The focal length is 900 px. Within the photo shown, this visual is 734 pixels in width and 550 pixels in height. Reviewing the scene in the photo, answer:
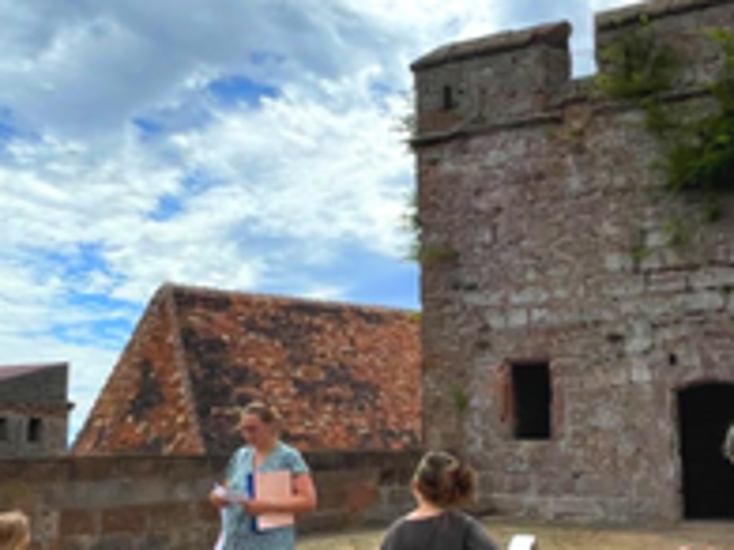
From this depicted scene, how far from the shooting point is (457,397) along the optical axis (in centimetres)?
1549

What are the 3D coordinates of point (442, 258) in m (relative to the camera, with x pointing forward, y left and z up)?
(16.01, -1.46, 0.21)

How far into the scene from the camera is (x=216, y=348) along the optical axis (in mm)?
20199

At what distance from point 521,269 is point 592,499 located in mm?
4061

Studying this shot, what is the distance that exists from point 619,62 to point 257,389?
10.1 meters

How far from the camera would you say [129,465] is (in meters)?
11.4

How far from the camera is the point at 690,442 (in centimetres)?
1429

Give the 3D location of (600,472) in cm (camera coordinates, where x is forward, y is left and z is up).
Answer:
(1375, -382, -322)

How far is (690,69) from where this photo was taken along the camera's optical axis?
14072 mm

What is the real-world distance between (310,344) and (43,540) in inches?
459

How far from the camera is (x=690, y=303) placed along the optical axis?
1339 cm

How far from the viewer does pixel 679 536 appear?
11944 millimetres

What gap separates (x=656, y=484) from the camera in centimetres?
1320

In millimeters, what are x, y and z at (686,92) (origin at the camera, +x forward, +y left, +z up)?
(13943, -5111, 2796)

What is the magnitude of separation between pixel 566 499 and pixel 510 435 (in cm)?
149

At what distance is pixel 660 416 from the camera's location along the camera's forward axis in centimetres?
1338
